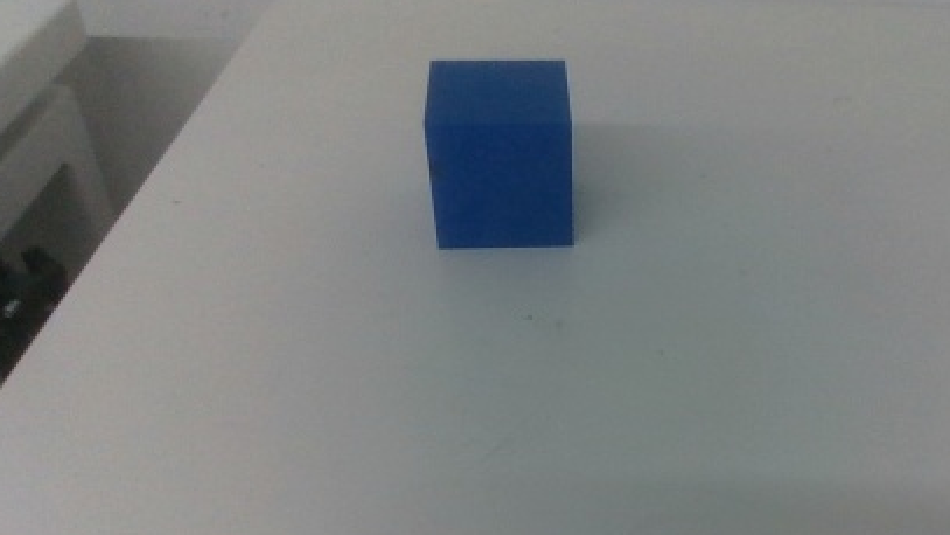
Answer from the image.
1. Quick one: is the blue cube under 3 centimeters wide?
No.
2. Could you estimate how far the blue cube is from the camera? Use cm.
37.4
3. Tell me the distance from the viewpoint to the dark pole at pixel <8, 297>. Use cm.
45.6
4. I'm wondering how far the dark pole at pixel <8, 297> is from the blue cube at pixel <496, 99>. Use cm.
24.3
